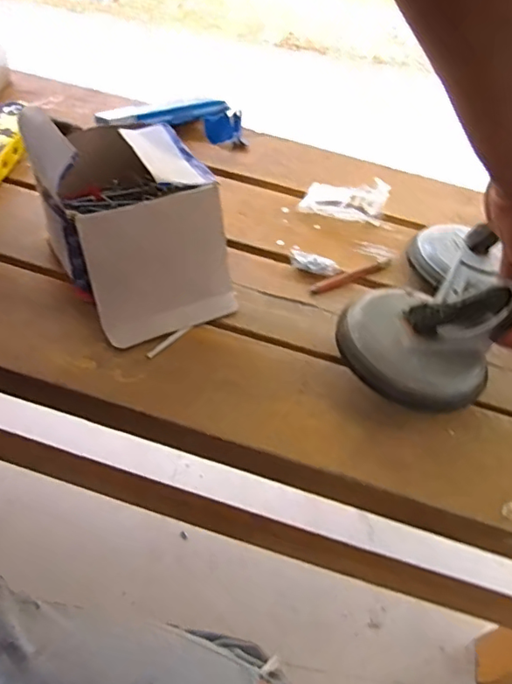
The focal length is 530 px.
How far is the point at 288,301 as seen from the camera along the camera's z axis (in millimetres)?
474

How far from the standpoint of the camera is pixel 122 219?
1.292ft

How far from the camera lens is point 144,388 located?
1.295 feet

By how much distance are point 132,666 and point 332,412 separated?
22.0cm

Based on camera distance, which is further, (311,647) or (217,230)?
(311,647)

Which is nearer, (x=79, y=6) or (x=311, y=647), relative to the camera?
(x=311, y=647)

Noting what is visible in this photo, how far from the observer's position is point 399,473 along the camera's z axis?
0.38 meters

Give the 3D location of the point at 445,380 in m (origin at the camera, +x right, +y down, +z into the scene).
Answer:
(0.130, 0.027, 0.368)

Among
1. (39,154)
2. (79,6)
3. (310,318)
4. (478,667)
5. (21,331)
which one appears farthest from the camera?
(79,6)

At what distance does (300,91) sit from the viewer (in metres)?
2.20

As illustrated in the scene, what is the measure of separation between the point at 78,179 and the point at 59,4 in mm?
2117

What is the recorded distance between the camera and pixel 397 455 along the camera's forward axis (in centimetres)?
38.5

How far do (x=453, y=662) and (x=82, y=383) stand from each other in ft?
2.00

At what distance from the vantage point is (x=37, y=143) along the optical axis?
36.9 cm

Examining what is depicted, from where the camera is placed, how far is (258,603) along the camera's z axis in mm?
712

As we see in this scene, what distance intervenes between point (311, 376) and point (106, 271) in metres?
0.18

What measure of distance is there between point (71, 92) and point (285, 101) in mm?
1774

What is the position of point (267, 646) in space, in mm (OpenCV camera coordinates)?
(15, 396, 693)

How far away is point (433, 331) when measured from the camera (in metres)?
0.39

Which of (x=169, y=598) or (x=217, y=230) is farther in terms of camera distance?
(x=169, y=598)

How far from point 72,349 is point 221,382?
11.7 cm

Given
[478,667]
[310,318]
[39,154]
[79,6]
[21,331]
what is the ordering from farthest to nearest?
[79,6] > [478,667] > [310,318] > [21,331] > [39,154]

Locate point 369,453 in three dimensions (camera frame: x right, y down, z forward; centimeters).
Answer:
(8.2, 8.0, 38.4)
